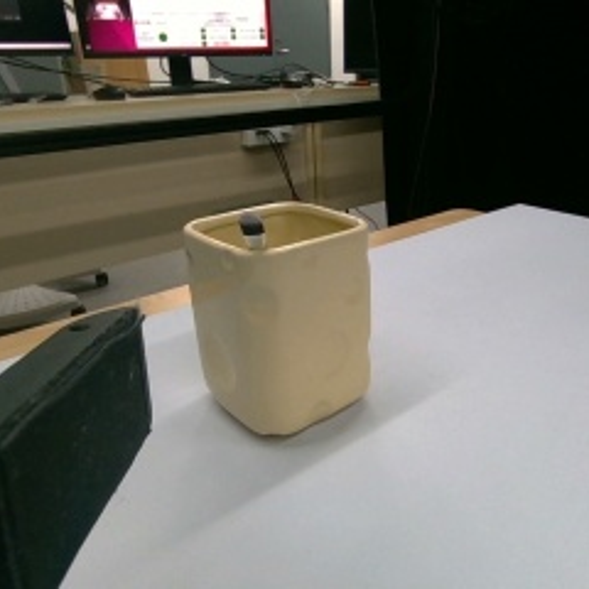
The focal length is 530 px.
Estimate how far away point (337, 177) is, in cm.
188.8
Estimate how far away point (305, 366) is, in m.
0.28
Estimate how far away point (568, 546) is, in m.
0.22
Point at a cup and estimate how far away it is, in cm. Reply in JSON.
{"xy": [281, 320], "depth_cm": 26.0}
